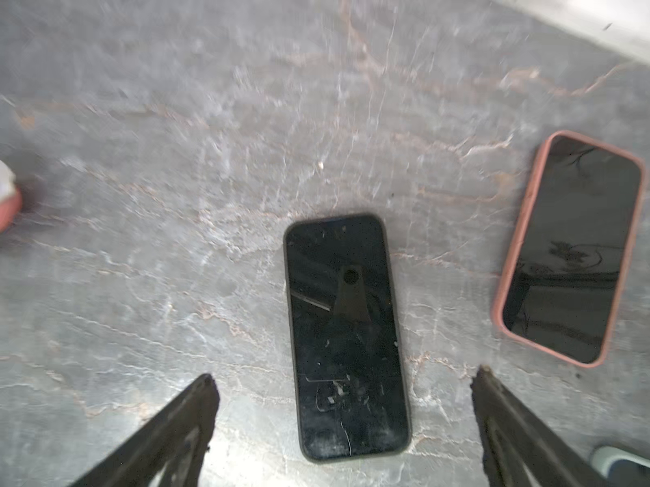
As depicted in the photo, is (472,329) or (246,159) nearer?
(472,329)

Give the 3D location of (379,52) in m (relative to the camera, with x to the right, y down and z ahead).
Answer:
(0.046, -0.152, 0.225)

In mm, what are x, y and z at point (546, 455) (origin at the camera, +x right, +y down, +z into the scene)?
(54, 48, 65)

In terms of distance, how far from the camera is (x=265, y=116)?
225 millimetres

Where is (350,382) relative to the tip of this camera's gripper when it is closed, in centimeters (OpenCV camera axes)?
(1.2, 4.1, 9.4)

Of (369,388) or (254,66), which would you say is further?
(254,66)

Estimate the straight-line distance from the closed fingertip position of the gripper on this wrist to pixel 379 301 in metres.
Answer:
0.103

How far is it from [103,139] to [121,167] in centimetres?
2.8

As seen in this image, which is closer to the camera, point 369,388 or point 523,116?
point 369,388

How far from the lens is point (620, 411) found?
0.582 ft

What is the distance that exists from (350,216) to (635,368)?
0.730ft

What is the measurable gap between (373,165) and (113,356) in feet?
0.750

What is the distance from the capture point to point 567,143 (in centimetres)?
19.2

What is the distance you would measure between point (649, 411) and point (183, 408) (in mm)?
285

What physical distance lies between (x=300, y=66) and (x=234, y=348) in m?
0.215

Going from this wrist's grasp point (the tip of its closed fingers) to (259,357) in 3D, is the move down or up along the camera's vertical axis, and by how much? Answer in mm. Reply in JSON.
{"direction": "down", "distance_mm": 28}

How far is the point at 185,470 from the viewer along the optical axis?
8.1 cm

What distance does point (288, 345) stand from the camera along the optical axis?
202mm

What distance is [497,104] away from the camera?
0.211 m

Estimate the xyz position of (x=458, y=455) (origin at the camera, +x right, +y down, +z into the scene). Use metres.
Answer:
(0.090, 0.133, 0.183)

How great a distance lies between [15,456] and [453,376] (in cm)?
29.7

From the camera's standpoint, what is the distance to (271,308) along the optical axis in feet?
0.674

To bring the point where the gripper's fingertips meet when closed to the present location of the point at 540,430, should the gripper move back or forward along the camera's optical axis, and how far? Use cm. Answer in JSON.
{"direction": "back", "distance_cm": 2.5}

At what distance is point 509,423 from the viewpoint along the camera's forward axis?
7.6cm

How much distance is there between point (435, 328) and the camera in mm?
194
